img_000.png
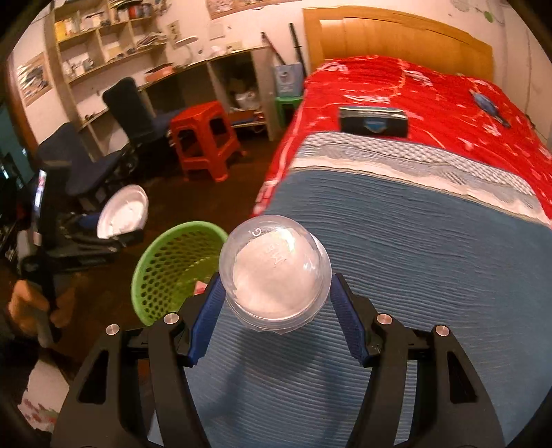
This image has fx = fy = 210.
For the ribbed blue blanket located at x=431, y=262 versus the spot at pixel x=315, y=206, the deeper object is the spot at pixel x=315, y=206.
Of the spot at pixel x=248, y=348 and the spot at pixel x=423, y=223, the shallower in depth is the spot at pixel x=248, y=348.
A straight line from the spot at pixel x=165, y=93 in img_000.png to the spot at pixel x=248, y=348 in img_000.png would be 254.5 cm long.
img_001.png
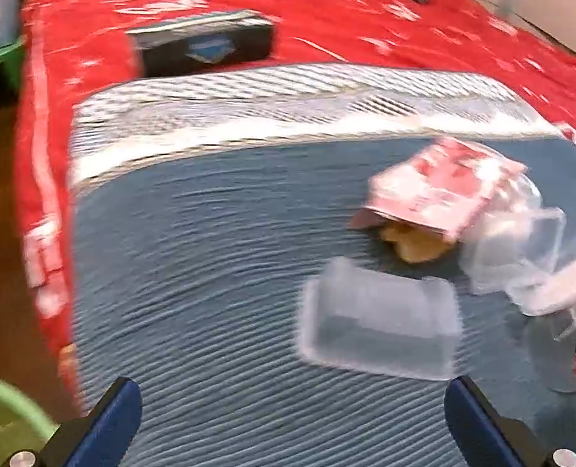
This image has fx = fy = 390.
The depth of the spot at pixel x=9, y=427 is 34.1 cm.
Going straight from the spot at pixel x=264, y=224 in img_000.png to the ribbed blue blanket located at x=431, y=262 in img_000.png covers 21.1 cm.
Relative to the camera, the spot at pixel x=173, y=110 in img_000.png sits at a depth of 196.8 cm.
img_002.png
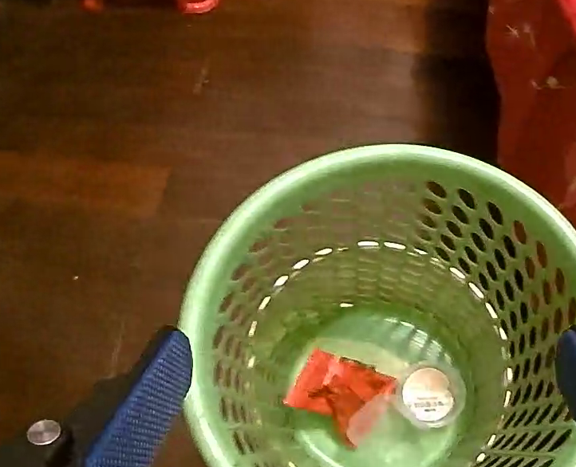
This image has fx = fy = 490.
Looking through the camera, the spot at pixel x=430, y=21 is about 102.3 cm away.
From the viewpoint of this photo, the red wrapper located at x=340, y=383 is 46.6 cm away.
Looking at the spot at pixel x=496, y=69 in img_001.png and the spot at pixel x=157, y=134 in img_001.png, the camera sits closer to the spot at pixel x=157, y=134 in img_001.png.
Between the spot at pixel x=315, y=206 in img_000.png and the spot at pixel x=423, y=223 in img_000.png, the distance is 15.8 cm.
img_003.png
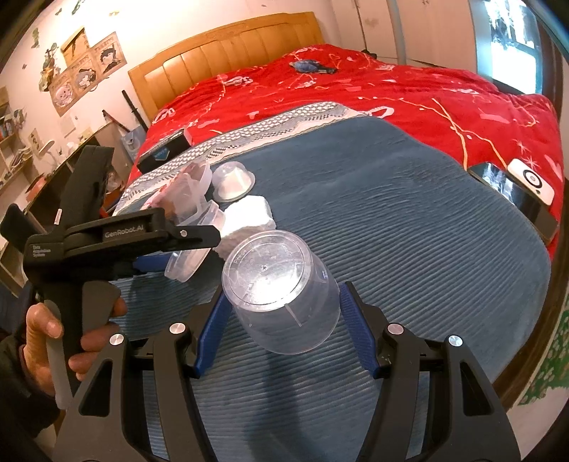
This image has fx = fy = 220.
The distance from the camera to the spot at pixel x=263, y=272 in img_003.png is 9.5 cm.
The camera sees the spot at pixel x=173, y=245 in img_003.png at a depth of 13.6 cm.
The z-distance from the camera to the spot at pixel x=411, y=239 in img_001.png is 25.4 cm.
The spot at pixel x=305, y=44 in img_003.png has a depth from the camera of 150.0 cm.
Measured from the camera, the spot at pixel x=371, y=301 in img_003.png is 14.1 cm away.
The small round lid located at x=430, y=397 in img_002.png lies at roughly 44.8 cm from the camera.
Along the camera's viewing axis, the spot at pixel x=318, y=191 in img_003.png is 26.1 cm out.
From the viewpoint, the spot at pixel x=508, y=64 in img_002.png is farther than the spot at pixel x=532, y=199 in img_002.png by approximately 27.1 cm.
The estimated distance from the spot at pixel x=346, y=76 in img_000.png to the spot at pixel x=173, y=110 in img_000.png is 191.9 cm.
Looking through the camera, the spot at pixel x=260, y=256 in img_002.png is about 34.3 cm away.
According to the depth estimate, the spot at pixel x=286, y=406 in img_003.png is 10.7 cm from the camera.
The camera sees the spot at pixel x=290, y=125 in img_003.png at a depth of 45.7 cm.
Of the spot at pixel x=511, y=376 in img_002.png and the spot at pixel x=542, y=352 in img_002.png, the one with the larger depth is the spot at pixel x=511, y=376 in img_002.png.
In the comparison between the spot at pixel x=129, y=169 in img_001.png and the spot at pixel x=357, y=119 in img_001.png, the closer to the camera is the spot at pixel x=129, y=169 in img_001.png.
